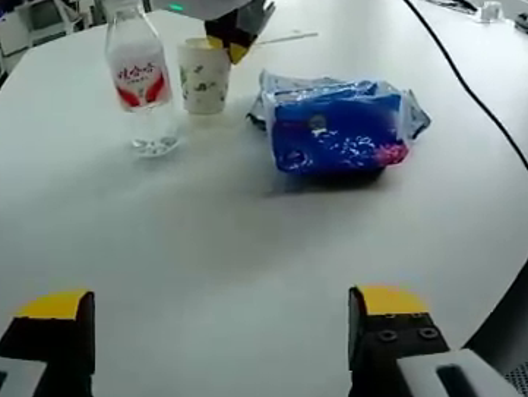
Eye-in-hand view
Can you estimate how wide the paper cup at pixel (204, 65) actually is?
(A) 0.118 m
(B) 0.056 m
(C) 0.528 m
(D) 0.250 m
(B) 0.056 m
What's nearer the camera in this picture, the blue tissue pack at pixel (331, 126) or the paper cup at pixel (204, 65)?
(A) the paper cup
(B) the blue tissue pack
(B) the blue tissue pack
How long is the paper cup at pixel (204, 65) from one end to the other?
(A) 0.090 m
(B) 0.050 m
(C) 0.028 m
(A) 0.090 m
